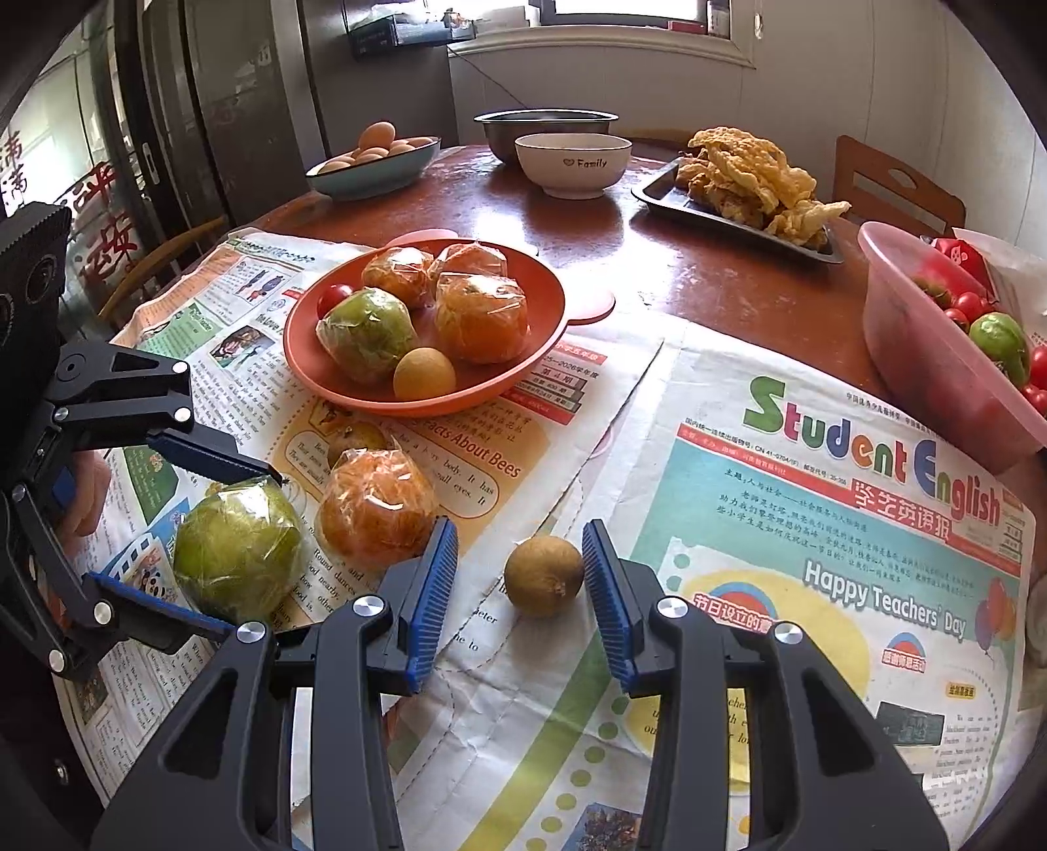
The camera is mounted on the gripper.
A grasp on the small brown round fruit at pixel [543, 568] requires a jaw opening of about 2.2 cm.
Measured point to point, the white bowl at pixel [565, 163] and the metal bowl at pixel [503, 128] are 16.5 cm apart.
